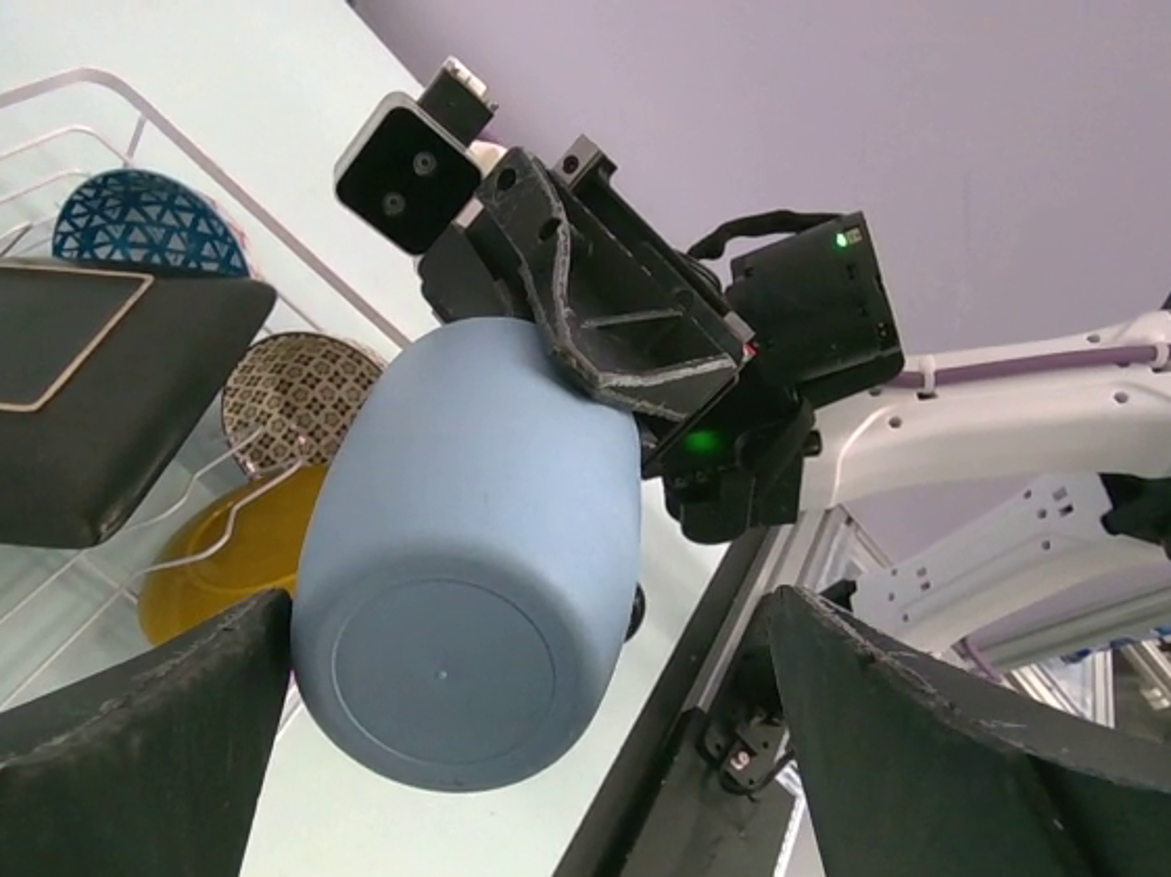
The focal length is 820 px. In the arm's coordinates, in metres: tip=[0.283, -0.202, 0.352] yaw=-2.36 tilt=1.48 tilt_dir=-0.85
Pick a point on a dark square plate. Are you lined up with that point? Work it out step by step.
Dark square plate: at (32, 397)
Where the gripper would land if it went straight down: (529, 604)
Error right in the image ~ -0.107 m
Error up in the image ~ 0.154 m
Image right, in the arm's axes = (cos(yaw), sin(yaw)) = (cos(-2.36), sin(-2.36)) = (-0.710, -0.704)
Image up, in the arm's axes = (-sin(yaw), cos(yaw)) = (0.704, -0.710)
Move = error right * image right + error up * image up = -0.107 * (-0.710, -0.704) + 0.154 * (0.704, -0.710) = (0.184, -0.034) m
New position = tip + move = (0.283, -0.202) + (0.184, -0.034) = (0.467, -0.236) m
Length of the move = sqrt(0.184**2 + (-0.034)**2) = 0.187 m
Lined up (within 0.02 m)? 0.187 >= 0.02, so no
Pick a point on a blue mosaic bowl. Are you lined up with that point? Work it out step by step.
Blue mosaic bowl: at (147, 220)
Where the gripper would land if it went straight down: (529, 604)
Error right in the image ~ -0.096 m
Error up in the image ~ 0.307 m
Image right, in the arm's axes = (cos(yaw), sin(yaw)) = (cos(-2.36), sin(-2.36)) = (-0.710, -0.704)
Image up, in the arm's axes = (-sin(yaw), cos(yaw)) = (0.704, -0.710)
Move = error right * image right + error up * image up = -0.096 * (-0.710, -0.704) + 0.307 * (0.704, -0.710) = (0.284, -0.150) m
New position = tip + move = (0.283, -0.202) + (0.284, -0.150) = (0.567, -0.352) m
Length of the move = sqrt(0.284**2 + (-0.150)**2) = 0.321 m
Lined up (within 0.02 m)? 0.321 >= 0.02, so no
